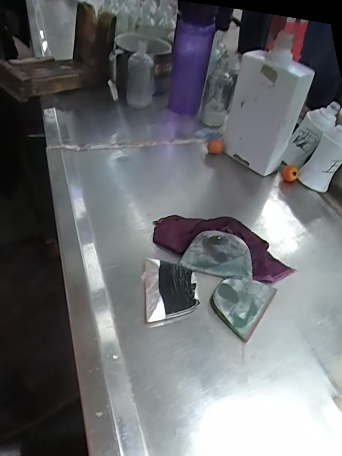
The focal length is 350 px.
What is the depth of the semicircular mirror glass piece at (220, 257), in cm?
43.3
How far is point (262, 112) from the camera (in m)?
0.557
